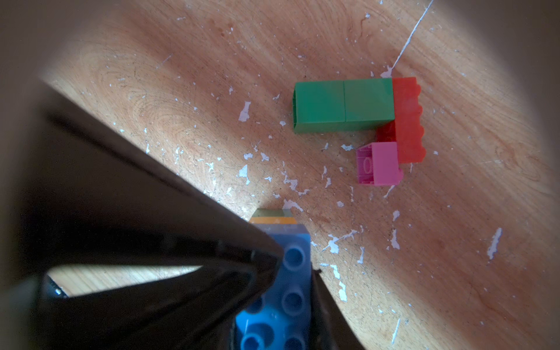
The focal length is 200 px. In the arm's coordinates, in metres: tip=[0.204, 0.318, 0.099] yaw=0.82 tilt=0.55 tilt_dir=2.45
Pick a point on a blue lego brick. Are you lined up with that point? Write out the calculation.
Blue lego brick: pixel (273, 323)
Where the gripper would land: (276, 283)
Gap right in the picture ≈ -0.001 m
Gap up in the picture ≈ -0.006 m
Picture right, in the arm's axes = (cos(yaw), sin(yaw)) = (cos(0.82), sin(0.82)) = (0.682, 0.731)
Picture up, in the arm's axes = (-sin(yaw), cos(yaw)) = (-0.731, 0.682)
Move = gap right × picture right + gap up × picture up = -0.001 × (0.682, 0.731) + (-0.006) × (-0.731, 0.682) = (0.004, -0.005) m
Target = tip + move = (0.204, 0.318) + (0.004, -0.005) = (0.208, 0.313) m
Length of the move = √(0.004² + (-0.005)²) = 0.006 m
Lined up (within 0.02 m)? 0.006 < 0.02, so yes
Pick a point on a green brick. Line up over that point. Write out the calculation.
Green brick: pixel (335, 106)
Where the gripper would land: (276, 283)
Gap right in the picture ≈ 0.044 m
Gap up in the picture ≈ 0.102 m
Picture right, in the arm's axes = (cos(yaw), sin(yaw)) = (cos(0.82), sin(0.82)) = (0.682, 0.731)
Picture up, in the arm's axes = (-sin(yaw), cos(yaw)) = (-0.731, 0.682)
Move = gap right × picture right + gap up × picture up = 0.044 × (0.682, 0.731) + 0.102 × (-0.731, 0.682) = (-0.045, 0.102) m
Target = tip + move = (0.204, 0.318) + (-0.045, 0.102) = (0.159, 0.420) m
Length of the move = √((-0.045)² + 0.102²) = 0.111 m
Lined up to begin with (within 0.02 m)? 0.111 ≥ 0.02, so no
